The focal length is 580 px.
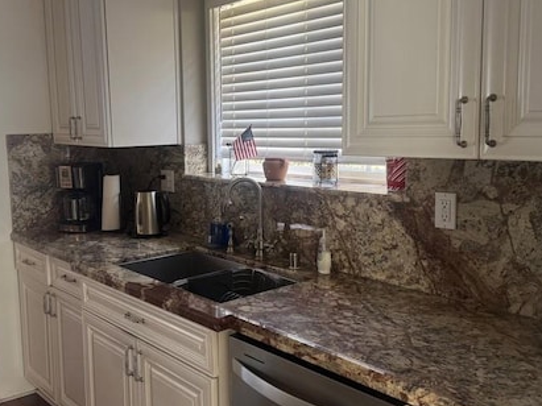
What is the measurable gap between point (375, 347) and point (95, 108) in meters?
2.01

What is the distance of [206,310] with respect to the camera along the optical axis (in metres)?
1.83

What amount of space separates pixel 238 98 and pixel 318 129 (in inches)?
21.8

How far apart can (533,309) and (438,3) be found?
878 millimetres

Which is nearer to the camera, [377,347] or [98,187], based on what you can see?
[377,347]

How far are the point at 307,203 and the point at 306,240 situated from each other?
0.15 metres

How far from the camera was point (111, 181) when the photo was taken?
10.5ft

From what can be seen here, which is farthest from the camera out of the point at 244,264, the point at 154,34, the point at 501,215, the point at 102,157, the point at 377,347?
the point at 102,157

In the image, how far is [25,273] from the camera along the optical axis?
3.07m

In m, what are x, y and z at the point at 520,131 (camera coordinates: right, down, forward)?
(0.55, -0.16, 1.36)

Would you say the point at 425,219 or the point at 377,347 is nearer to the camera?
the point at 377,347

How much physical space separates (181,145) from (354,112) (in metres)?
1.52

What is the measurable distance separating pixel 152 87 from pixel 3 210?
1.09 meters

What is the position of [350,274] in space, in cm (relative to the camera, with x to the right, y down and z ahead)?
(29, 27, 220)

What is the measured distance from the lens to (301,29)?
8.33ft

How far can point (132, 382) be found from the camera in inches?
86.6

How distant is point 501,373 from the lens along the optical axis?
1.36 meters

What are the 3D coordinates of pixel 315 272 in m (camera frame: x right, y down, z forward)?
(0.17, 0.26, 2.26)

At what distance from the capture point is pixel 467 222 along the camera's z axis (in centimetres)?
184

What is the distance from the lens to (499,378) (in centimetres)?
133

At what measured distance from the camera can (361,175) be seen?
2374 millimetres

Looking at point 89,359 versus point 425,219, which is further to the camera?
point 89,359

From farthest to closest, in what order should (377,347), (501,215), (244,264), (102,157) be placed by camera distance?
(102,157) → (244,264) → (501,215) → (377,347)
